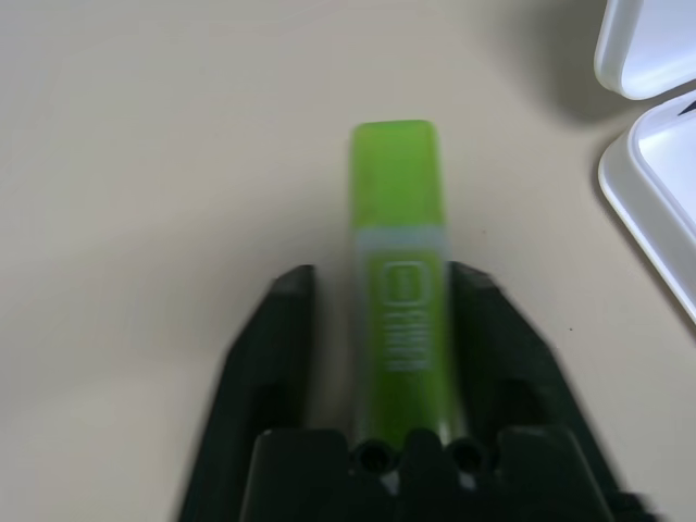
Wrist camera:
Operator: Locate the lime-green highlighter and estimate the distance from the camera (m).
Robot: <397, 218>, 0.116 m
